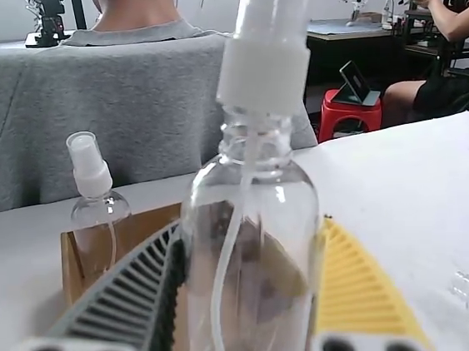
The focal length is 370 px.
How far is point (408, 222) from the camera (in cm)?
45.2
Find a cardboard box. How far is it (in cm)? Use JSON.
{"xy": [139, 226], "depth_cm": 38.0}
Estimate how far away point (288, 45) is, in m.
0.092
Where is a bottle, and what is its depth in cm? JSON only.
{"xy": [101, 207], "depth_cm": 30.4}
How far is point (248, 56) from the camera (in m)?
0.093
